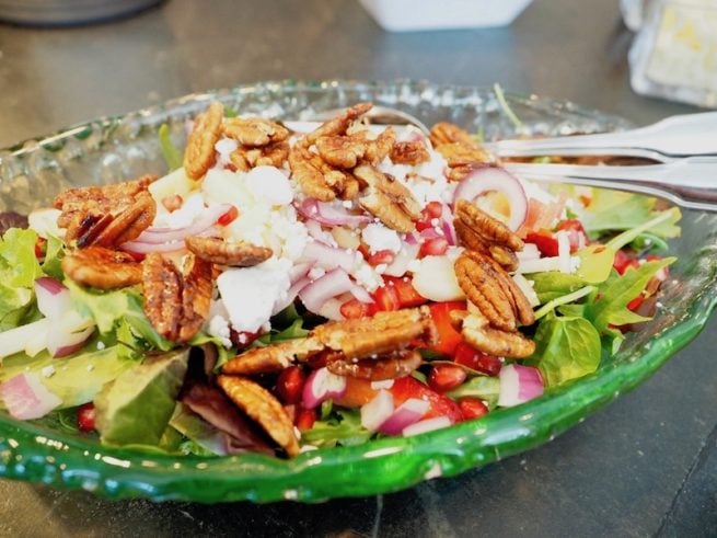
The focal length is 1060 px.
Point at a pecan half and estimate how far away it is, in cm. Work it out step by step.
Location: (272, 357)
Edges: (221, 370), (322, 344)
Size in the image = √((322 - 221)² + (370 - 344)²) = 104 px
Real size ≈ 3.1 cm
Depth = focal length × real size / size in the image = 1060 × 3.1 / 104 = 31.6 cm
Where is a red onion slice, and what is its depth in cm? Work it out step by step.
Location: (185, 230)
Edges: (123, 247), (231, 206)
Size in the image = √((231 - 123)² + (247 - 206)²) = 116 px
Real size ≈ 3.7 cm
Depth = focal length × real size / size in the image = 1060 × 3.7 / 116 = 33.8 cm
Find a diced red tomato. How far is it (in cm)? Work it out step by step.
Location: (427, 395)
Edges: (393, 384), (462, 415)
Size in the image = √((462 - 393)² + (415 - 384)²) = 76 px
Real size ≈ 2.3 cm
Depth = focal length × real size / size in the image = 1060 × 2.3 / 76 = 32.1 cm
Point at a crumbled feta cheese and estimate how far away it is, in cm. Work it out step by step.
Location: (254, 292)
Edges: (229, 316), (289, 260)
Size in the image = √((289 - 229)² + (316 - 260)²) = 82 px
Real size ≈ 2.5 cm
Depth = focal length × real size / size in the image = 1060 × 2.5 / 82 = 32.3 cm
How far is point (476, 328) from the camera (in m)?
0.321
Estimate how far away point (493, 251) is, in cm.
34.5
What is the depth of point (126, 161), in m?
0.433
